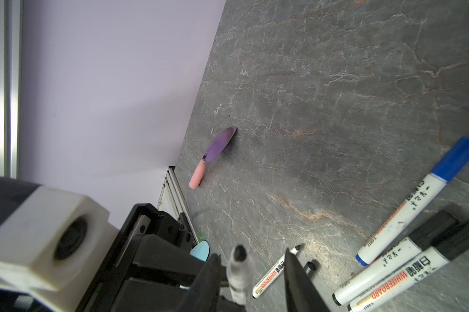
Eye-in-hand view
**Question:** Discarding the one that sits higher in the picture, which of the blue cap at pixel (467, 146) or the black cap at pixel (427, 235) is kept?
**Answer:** the black cap

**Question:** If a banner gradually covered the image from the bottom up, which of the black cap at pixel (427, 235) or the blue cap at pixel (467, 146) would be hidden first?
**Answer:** the black cap

